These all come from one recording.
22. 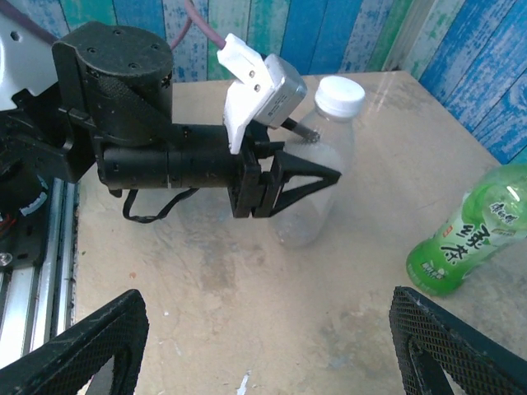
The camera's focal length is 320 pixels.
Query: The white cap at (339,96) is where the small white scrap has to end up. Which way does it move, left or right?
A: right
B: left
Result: A
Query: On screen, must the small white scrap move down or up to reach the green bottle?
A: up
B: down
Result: A
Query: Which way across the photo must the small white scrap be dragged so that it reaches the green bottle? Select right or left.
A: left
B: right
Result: B
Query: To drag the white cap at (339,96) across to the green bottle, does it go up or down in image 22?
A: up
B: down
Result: B
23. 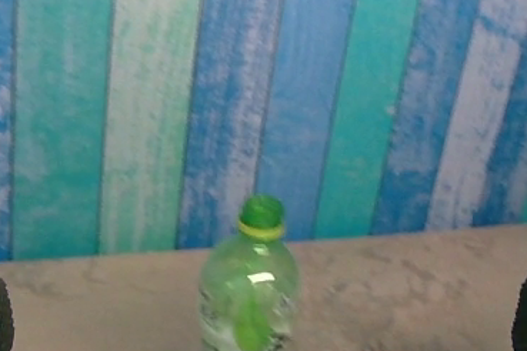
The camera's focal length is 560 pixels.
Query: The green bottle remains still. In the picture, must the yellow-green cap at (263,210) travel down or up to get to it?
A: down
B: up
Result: A
